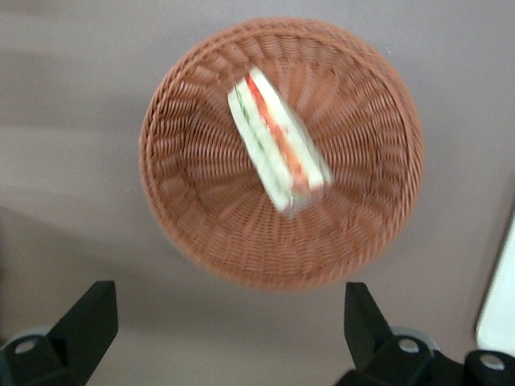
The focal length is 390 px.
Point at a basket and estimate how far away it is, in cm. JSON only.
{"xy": [181, 177], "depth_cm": 44.7}
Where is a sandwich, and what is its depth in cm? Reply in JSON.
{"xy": [278, 140], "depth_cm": 34.6}
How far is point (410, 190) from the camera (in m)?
0.398
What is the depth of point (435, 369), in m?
0.099
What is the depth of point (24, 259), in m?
0.503
